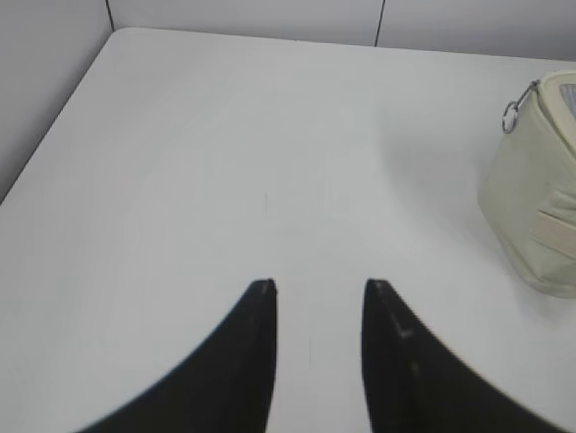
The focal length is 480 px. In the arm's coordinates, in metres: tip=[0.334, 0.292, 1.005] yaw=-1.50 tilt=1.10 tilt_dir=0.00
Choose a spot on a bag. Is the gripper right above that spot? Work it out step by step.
Bag: pixel (554, 208)
Going straight down, the gripper lands: below the image
Error right in the image ≈ 0.180 m
Error up in the image ≈ 0.155 m
Image right, in the arm's axes = (cos(yaw), sin(yaw)) = (cos(-1.50), sin(-1.50)) = (0.071, -0.997)
Image up, in the arm's axes = (-sin(yaw), cos(yaw)) = (0.997, 0.071)
Move = error right * image right + error up * image up = 0.180 * (0.071, -0.997) + 0.155 * (0.997, 0.071) = (0.167, -0.168) m
Target = tip + move = (0.334, 0.292) + (0.167, -0.168) = (0.501, 0.124) m
Length of the move = sqrt(0.167^2 + (-0.168)^2) = 0.237 m
Lined up (within 0.02 m)? 0.237 >= 0.02, so no
